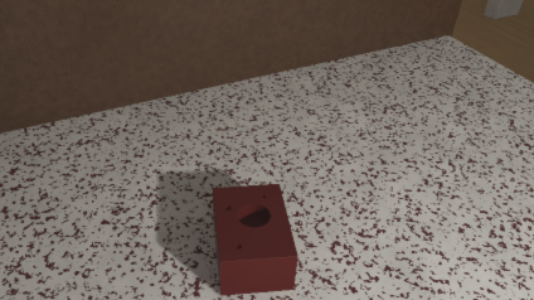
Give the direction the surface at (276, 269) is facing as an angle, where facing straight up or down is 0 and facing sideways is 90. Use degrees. 90 deg
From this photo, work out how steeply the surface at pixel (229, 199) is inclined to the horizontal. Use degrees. 1 deg
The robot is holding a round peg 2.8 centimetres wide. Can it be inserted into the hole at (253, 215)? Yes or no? yes
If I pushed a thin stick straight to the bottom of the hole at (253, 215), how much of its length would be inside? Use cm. 2.3 centimetres
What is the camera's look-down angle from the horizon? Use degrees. 37 deg
